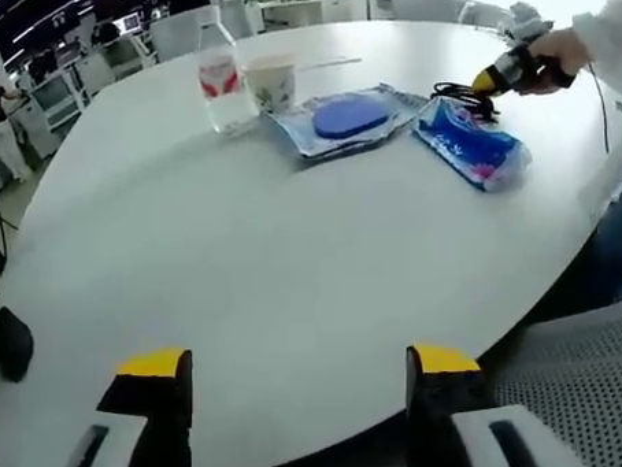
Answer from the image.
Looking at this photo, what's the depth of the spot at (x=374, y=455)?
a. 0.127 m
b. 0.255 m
a

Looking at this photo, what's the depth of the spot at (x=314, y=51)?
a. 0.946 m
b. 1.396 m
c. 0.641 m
c

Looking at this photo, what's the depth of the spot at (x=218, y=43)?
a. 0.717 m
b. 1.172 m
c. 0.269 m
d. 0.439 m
c

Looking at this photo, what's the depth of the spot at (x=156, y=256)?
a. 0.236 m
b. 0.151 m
a

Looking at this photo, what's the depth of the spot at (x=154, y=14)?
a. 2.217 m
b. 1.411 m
a

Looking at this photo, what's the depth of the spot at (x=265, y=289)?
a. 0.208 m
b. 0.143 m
a

